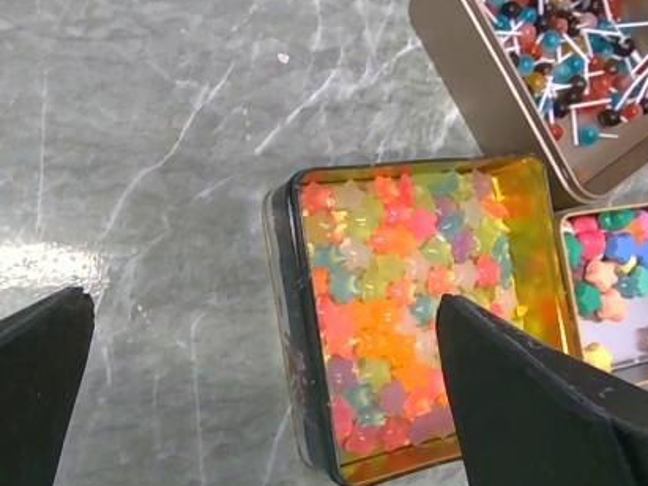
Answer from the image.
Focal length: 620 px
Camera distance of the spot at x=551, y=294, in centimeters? Maybe 40.1 centimeters.
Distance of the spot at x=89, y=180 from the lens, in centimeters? Maybe 33.4 centimeters.
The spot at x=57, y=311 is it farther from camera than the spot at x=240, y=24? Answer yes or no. No
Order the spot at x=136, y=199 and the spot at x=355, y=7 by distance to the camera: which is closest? Looks like the spot at x=136, y=199.
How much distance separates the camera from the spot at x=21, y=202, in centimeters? Somewhere near 31.8 centimeters.
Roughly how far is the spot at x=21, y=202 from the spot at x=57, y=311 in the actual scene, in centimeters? The distance is about 22.3 centimeters.
